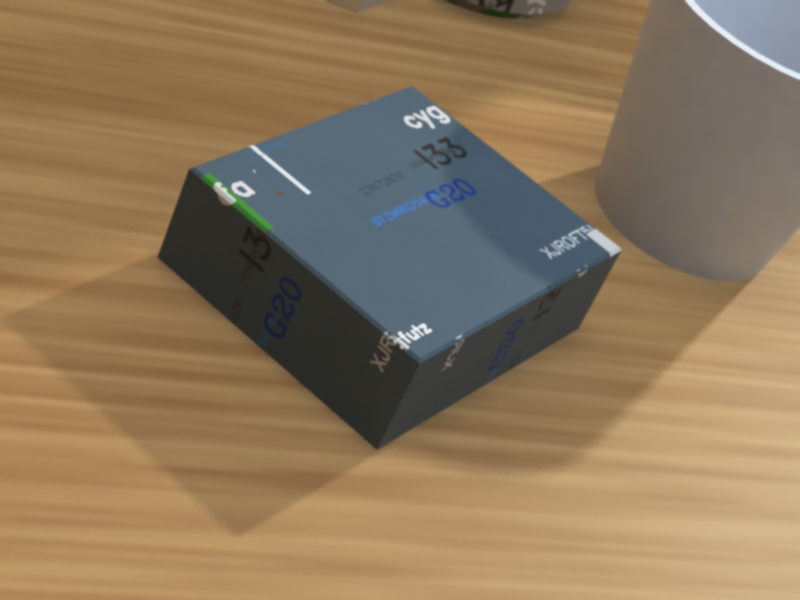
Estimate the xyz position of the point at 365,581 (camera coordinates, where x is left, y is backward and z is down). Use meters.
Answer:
(0.007, -0.401, 0.061)

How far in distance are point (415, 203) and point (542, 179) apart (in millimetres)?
98

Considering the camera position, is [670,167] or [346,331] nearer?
[346,331]

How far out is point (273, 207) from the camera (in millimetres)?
442

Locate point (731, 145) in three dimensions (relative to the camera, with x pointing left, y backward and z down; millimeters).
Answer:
(-91, -507, -42)

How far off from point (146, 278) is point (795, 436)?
180 mm

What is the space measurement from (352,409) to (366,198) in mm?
56

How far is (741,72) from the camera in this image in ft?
1.62

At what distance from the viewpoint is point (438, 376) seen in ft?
1.42

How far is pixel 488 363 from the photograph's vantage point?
0.46m

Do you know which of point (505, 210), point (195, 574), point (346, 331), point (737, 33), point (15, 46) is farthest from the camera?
point (737, 33)

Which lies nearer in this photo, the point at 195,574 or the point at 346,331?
the point at 195,574

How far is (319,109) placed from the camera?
1.768 feet

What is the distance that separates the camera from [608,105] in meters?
0.60

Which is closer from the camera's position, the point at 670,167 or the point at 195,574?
the point at 195,574

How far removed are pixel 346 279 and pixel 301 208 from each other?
26 millimetres

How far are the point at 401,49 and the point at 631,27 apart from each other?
0.11m

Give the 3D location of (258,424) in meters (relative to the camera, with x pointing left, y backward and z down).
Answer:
(0.033, -0.427, 0.029)

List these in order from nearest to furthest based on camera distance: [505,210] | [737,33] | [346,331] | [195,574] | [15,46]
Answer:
[195,574] < [346,331] < [505,210] < [15,46] < [737,33]

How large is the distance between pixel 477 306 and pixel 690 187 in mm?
108

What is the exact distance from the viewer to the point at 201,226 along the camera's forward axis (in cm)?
44.6

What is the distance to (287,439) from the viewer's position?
0.43 m

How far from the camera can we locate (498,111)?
57.5 centimetres
